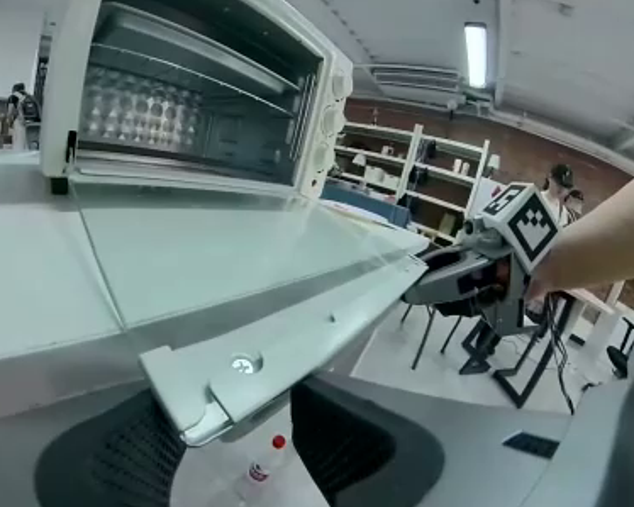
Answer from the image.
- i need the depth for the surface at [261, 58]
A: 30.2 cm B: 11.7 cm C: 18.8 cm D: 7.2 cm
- A
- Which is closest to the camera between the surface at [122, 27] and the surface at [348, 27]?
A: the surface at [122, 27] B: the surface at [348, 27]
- A
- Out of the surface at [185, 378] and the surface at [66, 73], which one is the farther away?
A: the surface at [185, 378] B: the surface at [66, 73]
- B
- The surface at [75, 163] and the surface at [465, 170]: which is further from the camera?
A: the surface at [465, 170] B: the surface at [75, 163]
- A
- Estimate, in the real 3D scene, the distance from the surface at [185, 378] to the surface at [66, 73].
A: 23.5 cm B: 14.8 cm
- A
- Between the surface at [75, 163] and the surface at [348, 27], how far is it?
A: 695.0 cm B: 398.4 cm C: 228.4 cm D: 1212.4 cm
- B
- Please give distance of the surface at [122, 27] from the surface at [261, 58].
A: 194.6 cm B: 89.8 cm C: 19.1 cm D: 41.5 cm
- C
